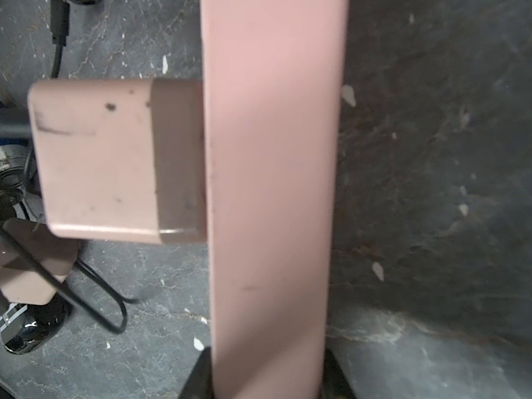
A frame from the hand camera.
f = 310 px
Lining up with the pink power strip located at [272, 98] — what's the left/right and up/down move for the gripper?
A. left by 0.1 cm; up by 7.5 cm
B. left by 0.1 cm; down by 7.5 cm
A. left by 0.1 cm; up by 7.5 cm
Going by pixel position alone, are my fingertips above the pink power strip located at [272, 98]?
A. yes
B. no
B. no
